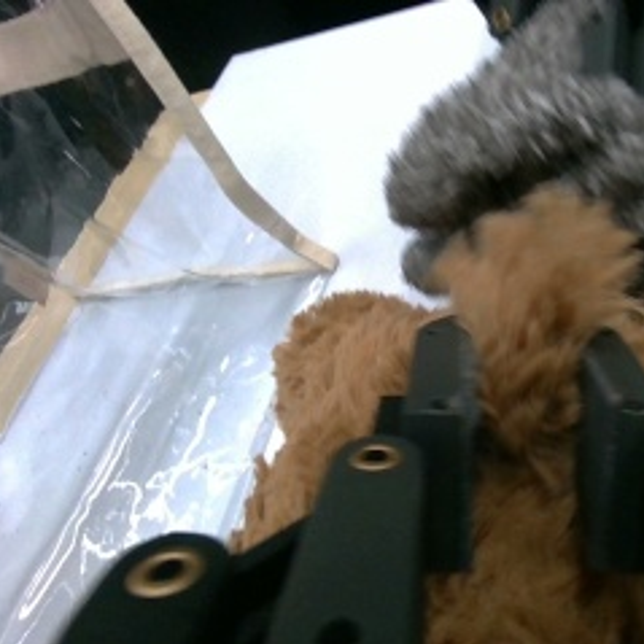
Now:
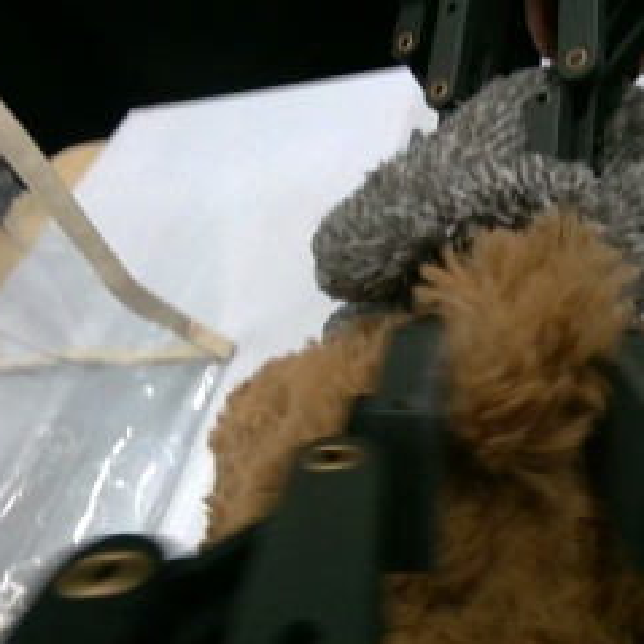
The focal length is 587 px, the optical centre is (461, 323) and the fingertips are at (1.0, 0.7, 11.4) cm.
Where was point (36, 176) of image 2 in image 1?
[169, 94]
